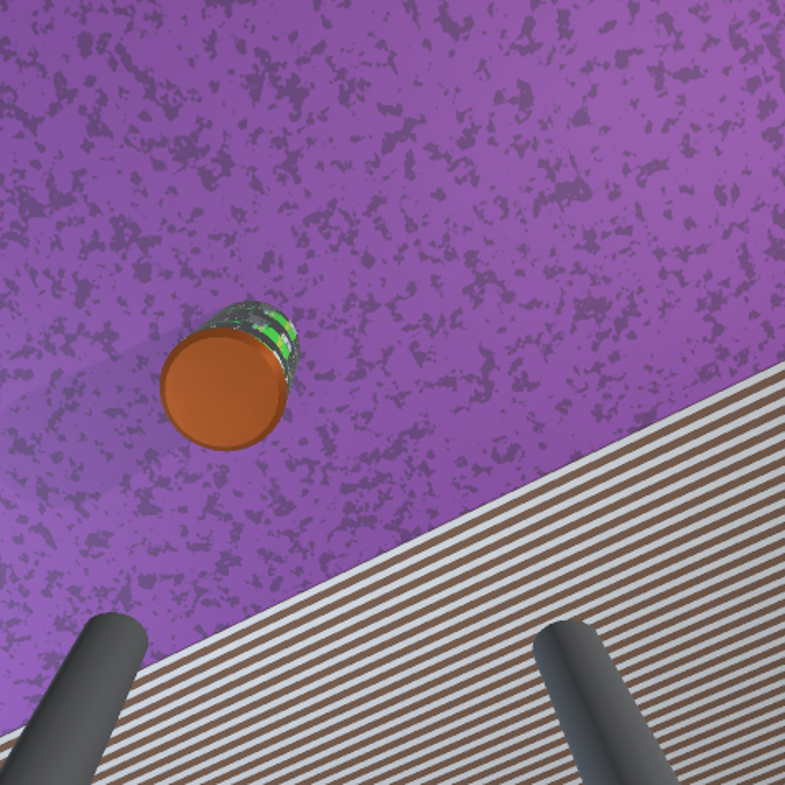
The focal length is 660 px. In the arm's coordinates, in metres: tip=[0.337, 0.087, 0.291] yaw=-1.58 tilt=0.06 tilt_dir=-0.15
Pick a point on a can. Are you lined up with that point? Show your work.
Can: at (231, 377)
Going straight down, the gripper lands at: (340, 337)
Offset right in the image ≈ -0.055 m
Offset up in the image ≈ 0.000 m
Image right, in the arm's axes = (cos(yaw), sin(yaw)) = (cos(-1.58), sin(-1.58)) = (-0.009, -1.000)
Image up, in the arm's axes = (-sin(yaw), cos(yaw)) = (1.000, -0.009)
Move = offset right × image right + offset up × image up = -0.055 × (-0.009, -1.000) + 0.000 × (1.000, -0.009) = (0.000, 0.055) m
Goal = tip + move = (0.337, 0.087) + (0.000, 0.055) = (0.337, 0.142) m
Distance to move = √(0.000² + 0.055²) = 0.055 m
Lined up (within 0.02 m)? 0.055 ≥ 0.02, so no
